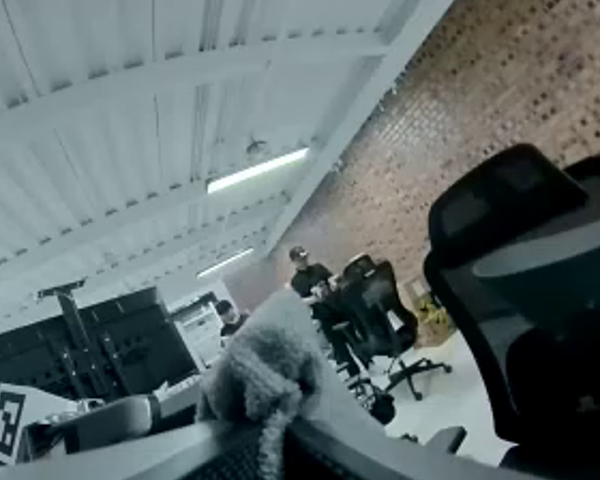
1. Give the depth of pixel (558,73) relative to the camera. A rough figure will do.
1.8 m
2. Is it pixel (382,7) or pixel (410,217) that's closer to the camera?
Pixel (382,7)
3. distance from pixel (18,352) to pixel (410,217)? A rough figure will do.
3.5 m
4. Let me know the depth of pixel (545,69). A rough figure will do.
1.8 m
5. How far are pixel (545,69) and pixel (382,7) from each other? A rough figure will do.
1.5 m
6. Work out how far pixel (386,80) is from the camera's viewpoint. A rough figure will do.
3.0 m
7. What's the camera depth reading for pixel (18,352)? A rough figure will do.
1.2 m
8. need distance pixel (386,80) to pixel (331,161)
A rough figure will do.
1.3 m
